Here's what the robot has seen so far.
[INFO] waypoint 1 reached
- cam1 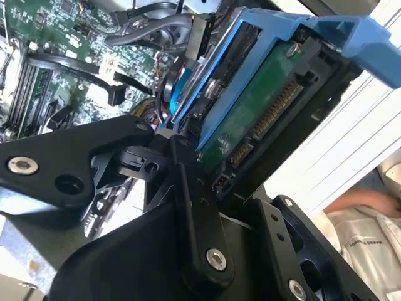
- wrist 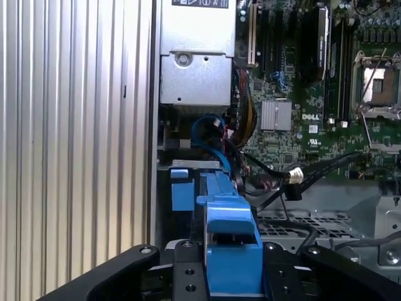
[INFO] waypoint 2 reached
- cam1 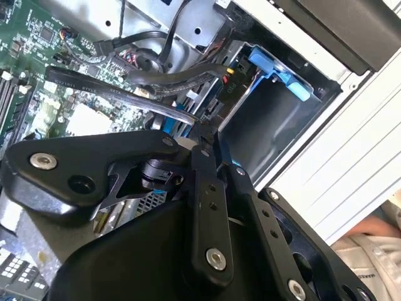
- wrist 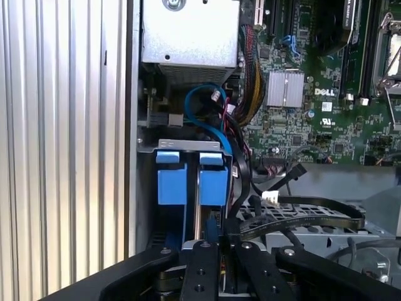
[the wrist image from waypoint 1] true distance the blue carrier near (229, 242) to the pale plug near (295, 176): 0.170 metres
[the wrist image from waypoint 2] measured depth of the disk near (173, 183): 0.181 metres
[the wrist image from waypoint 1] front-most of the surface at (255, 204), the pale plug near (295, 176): the pale plug near (295, 176)
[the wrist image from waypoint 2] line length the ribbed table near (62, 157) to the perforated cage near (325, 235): 0.331 metres
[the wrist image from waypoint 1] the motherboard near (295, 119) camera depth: 0.367 metres
